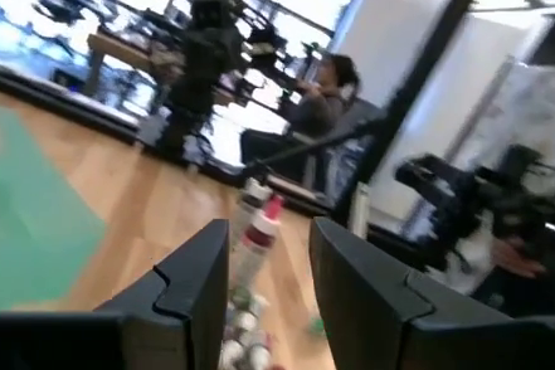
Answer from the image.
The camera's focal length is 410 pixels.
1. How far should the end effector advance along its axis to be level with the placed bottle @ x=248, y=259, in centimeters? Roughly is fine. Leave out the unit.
28
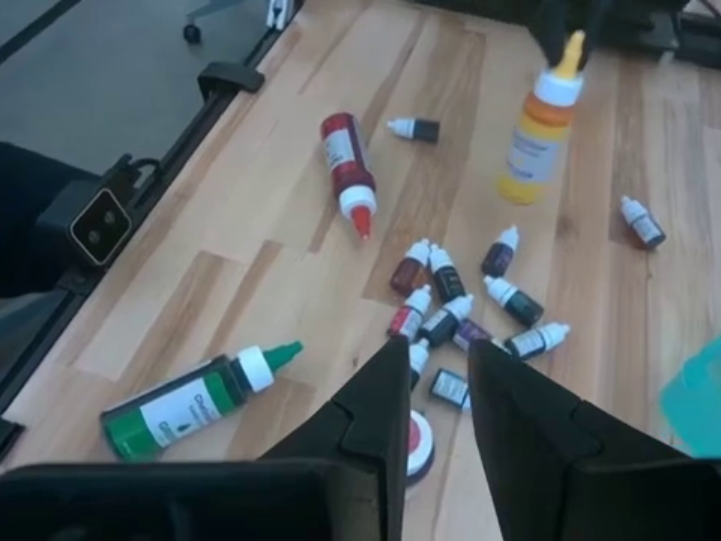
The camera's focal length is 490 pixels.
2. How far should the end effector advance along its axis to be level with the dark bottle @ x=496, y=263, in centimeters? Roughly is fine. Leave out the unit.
25
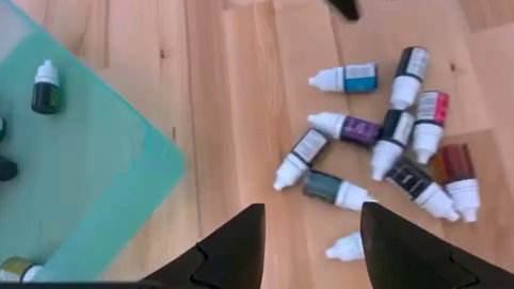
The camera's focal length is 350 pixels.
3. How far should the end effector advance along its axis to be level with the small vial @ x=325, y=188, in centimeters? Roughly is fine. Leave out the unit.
11
